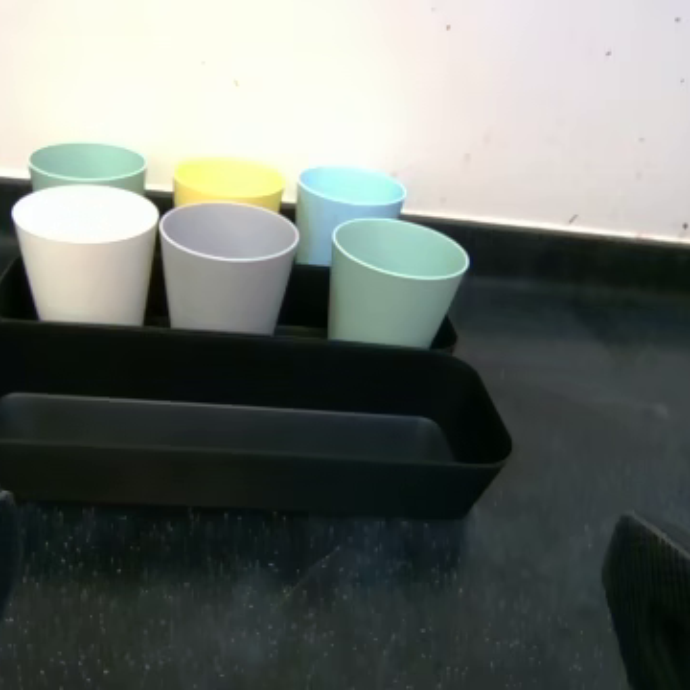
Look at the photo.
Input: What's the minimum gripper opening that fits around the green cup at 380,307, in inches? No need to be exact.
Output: 3in
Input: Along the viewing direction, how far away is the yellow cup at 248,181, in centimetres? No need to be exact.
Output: 43cm
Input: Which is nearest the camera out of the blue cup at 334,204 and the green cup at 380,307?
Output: The green cup
